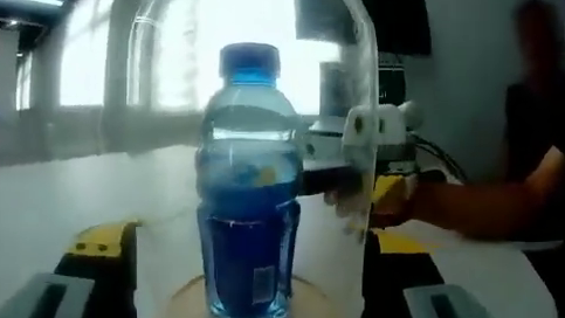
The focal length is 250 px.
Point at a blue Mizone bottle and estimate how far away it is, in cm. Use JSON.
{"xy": [248, 159], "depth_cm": 13.4}
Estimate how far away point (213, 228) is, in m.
0.140
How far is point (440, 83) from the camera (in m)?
0.961
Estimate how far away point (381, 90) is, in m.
0.936
